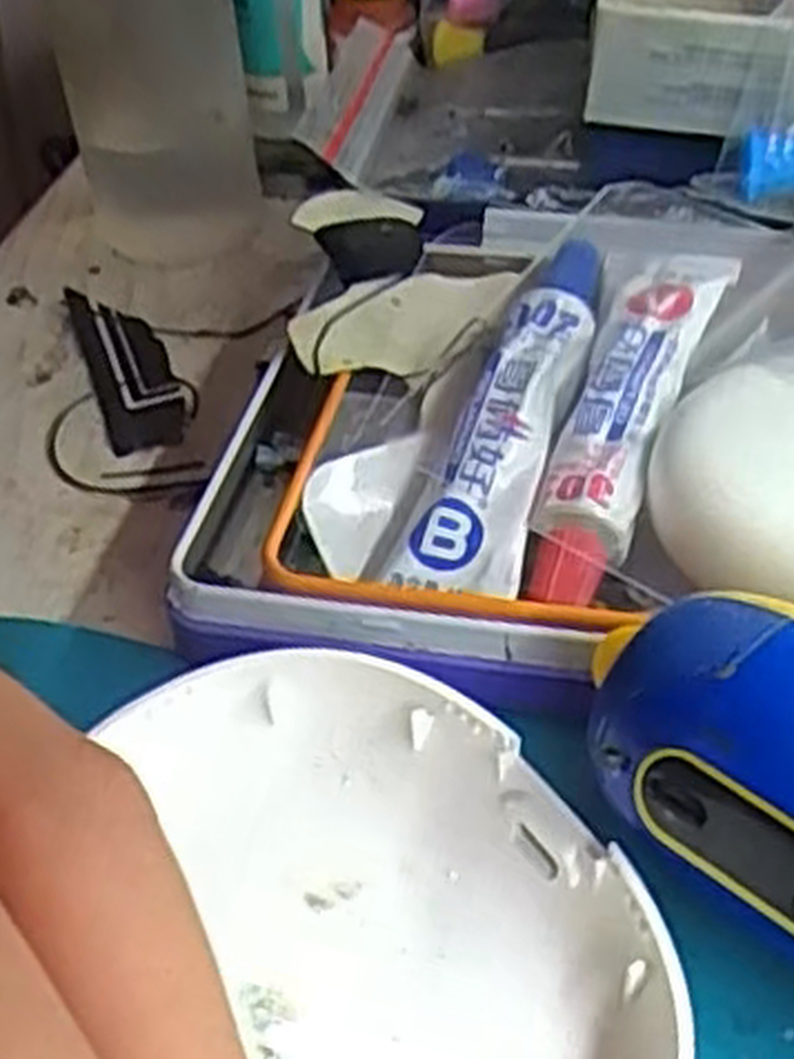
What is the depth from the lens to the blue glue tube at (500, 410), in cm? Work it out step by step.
Opposite edges: (592, 244), (423, 588)
Actual size across the line of sight ≈ 6.2 cm
Size in pixels = √((592 - 423)² + (588 - 244)²) = 383 px
Focal length ≈ 1290 px
Distance from the camera = focal length × actual size / size in pixels = 1290 × 6.2 / 383 = 20.9 cm
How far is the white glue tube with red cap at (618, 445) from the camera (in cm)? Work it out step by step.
Opposite edges: (688, 255), (549, 602)
Actual size across the line of sight ≈ 6.0 cm
Size in pixels = √((688 - 549)² + (602 - 255)²) = 374 px
Distance from the camera = focal length × actual size / size in pixels = 1290 × 6.0 / 374 = 20.7 cm
